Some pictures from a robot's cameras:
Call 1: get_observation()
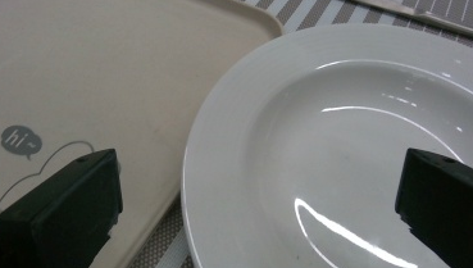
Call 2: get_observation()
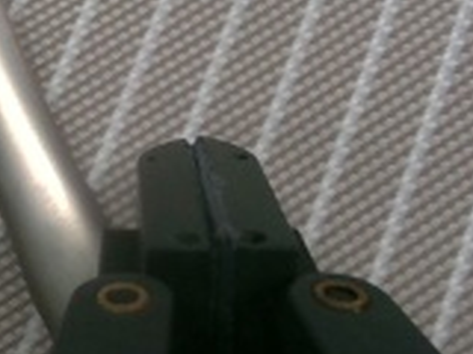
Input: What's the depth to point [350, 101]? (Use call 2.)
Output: About 0.119 meters.
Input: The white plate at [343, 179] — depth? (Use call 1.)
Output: It's roughly 0.160 meters from the lens.
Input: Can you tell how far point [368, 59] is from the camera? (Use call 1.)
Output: Maybe 0.180 meters.
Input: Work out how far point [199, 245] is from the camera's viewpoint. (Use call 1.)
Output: Close to 0.117 meters.
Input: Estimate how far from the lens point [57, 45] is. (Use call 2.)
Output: That's 0.114 meters.
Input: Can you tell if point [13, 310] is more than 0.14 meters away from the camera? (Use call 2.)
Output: no
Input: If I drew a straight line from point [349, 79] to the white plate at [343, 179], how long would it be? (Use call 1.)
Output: They're about 0.067 meters apart.
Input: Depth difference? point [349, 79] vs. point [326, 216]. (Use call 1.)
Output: The gap is 0.032 meters.
